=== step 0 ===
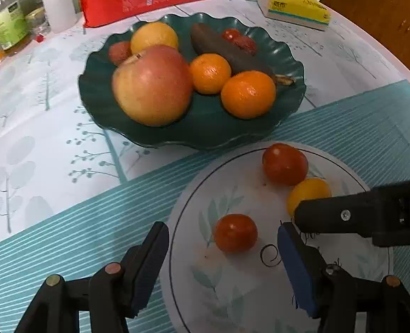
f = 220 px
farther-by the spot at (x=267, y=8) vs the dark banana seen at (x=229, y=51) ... 130 millimetres
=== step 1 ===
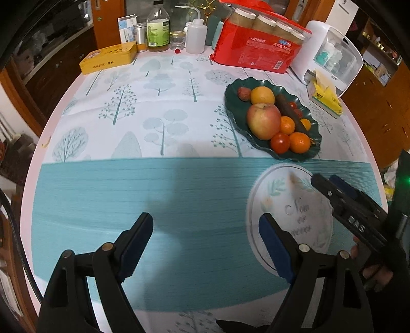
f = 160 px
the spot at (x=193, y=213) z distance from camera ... 209 millimetres
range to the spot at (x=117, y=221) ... 189 millimetres
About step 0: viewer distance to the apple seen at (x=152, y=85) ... 141 millimetres
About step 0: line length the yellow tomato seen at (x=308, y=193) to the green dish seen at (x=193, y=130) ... 102 millimetres
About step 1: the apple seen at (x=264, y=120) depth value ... 231 millimetres
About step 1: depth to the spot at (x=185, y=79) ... 332 millimetres
